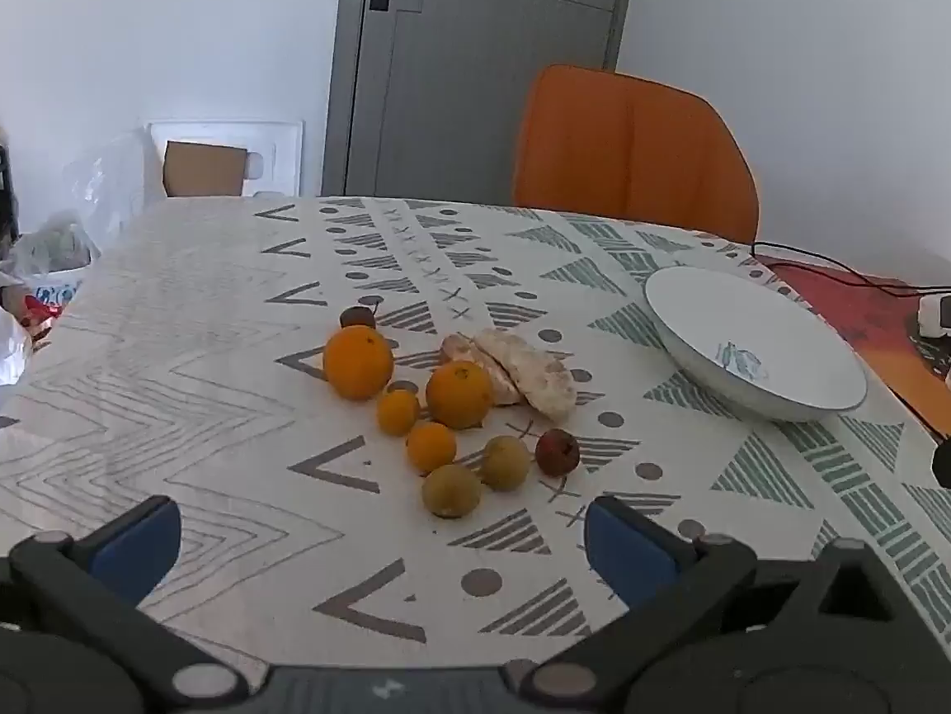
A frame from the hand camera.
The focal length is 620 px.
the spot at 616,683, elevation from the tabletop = 0.163 meters
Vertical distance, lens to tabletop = 0.222 meters
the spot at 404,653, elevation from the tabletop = 0.000 meters
